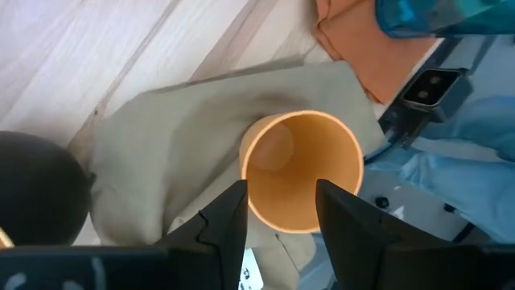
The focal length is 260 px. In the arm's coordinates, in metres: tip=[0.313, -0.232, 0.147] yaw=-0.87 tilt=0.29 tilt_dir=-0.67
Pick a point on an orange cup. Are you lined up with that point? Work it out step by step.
Orange cup: at (302, 168)
Going straight down, the gripper lands at: (229, 128)
Error right in the picture ≈ 0.056 m
Error up in the picture ≈ -0.033 m
Picture right, in the arm's axes = (cos(yaw), sin(yaw)) = (cos(-0.87), sin(-0.87)) = (0.645, -0.764)
Picture up, in the arm's axes = (-sin(yaw), cos(yaw)) = (0.764, 0.645)
Move = error right · picture right + error up · picture up = 0.056 · (0.645, -0.764) + (-0.033) · (0.764, 0.645) = (0.011, -0.064) m
Target = tip + move = (0.313, -0.232) + (0.011, -0.064) = (0.324, -0.296) m
Distance to move = √(0.011² + (-0.064)²) = 0.065 m
Lined up (within 0.02 m)? 0.065 ≥ 0.02, so no
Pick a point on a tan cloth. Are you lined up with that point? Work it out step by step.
Tan cloth: at (168, 138)
Going straight down, the gripper lands at: (229, 128)
Error right in the picture ≈ -0.051 m
Error up in the picture ≈ -0.001 m
Picture right, in the arm's axes = (cos(yaw), sin(yaw)) = (cos(-0.87), sin(-0.87)) = (0.645, -0.764)
Picture up, in the arm's axes = (-sin(yaw), cos(yaw)) = (0.764, 0.645)
Move = error right · picture right + error up · picture up = -0.051 · (0.645, -0.764) + (-0.001) · (0.764, 0.645) = (-0.034, 0.038) m
Target = tip + move = (0.313, -0.232) + (-0.034, 0.038) = (0.279, -0.194) m
Distance to move = √((-0.034)² + 0.038²) = 0.051 m
Lined up (within 0.02 m)? 0.051 ≥ 0.02, so no
